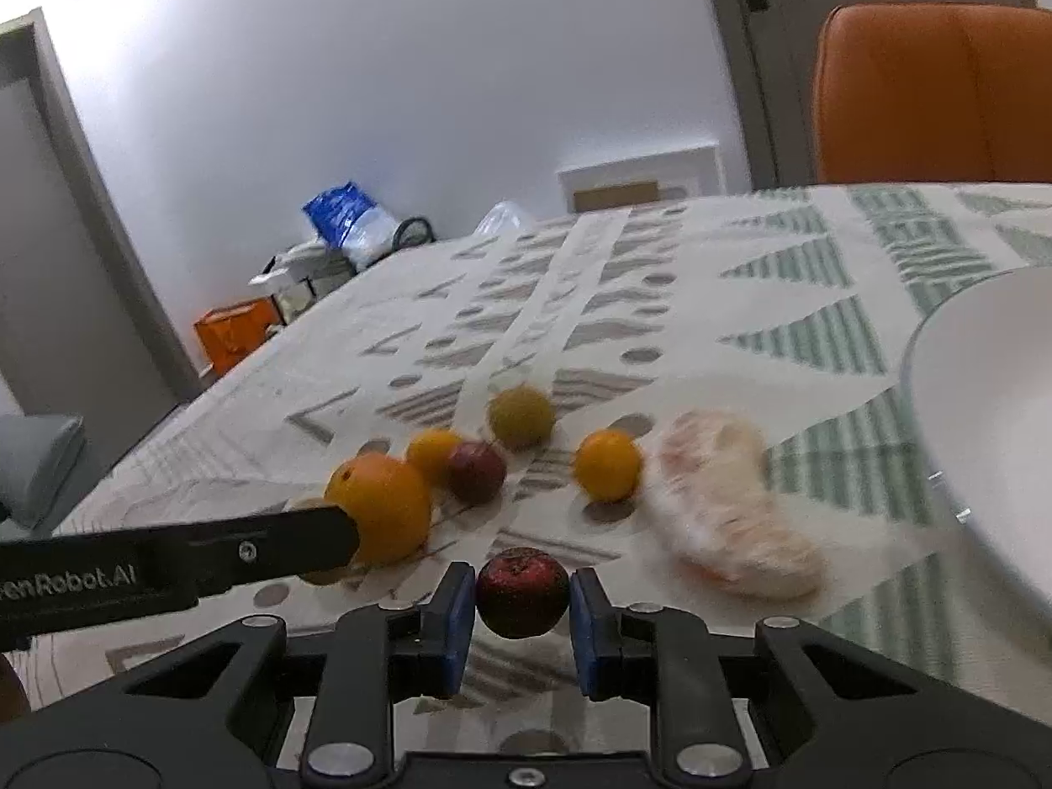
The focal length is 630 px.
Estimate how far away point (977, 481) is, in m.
0.143
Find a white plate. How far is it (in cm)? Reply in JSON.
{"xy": [1029, 368], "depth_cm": 17.9}
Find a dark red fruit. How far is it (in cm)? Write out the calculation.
Location: (525, 585)
Endpoints: (522, 548), (522, 638)
Size in the image = 638 - 548 = 90 px
Real size: about 1.9 cm
Depth = focal length * real size / size in the image = 630 * 1.9 / 90 = 13.3 cm
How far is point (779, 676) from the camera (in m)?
0.074
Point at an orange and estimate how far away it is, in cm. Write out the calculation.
Location: (384, 494)
Endpoints: (359, 455), (407, 556)
Size in the image = sqrt((407 - 359)^2 + (556 - 455)^2) = 112 px
Real size: about 4.1 cm
Depth = focal length * real size / size in the image = 630 * 4.1 / 112 = 23.1 cm
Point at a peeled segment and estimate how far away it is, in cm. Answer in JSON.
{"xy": [711, 509], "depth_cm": 18.0}
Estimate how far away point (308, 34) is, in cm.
163.0
